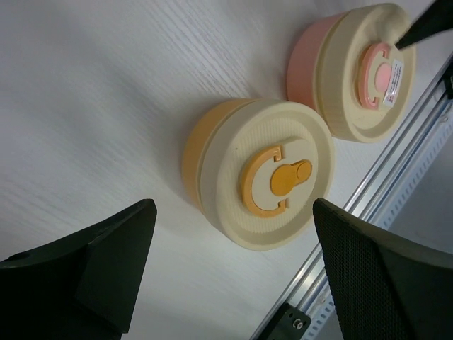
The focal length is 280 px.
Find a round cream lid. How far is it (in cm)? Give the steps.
Pixel: (267, 166)
Edge pixels: (227, 235), (304, 106)
Size in pixels = √((304 − 227)² + (235 − 106)²) = 150 px
Actual size ≈ 10.8 cm
Depth = focal length × actual size ÷ size in pixels = 280 × 10.8 ÷ 150 = 20.2 cm
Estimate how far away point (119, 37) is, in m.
0.18
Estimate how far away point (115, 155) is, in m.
0.20
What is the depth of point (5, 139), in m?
0.17
